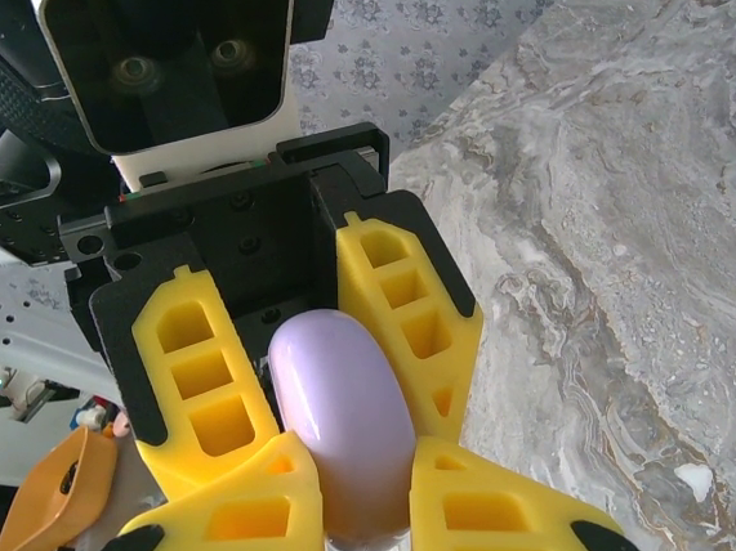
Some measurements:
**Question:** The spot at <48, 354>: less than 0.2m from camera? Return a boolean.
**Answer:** False

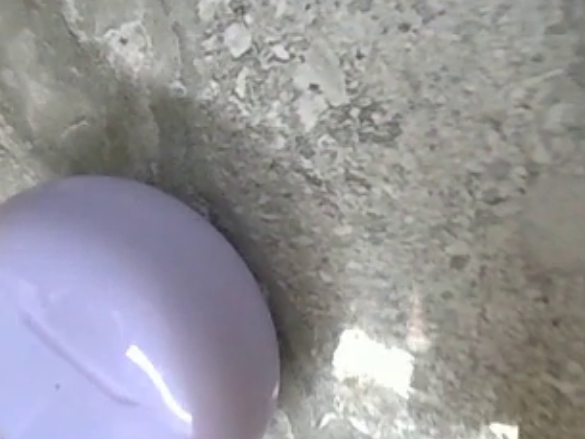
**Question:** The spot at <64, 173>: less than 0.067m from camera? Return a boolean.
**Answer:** False

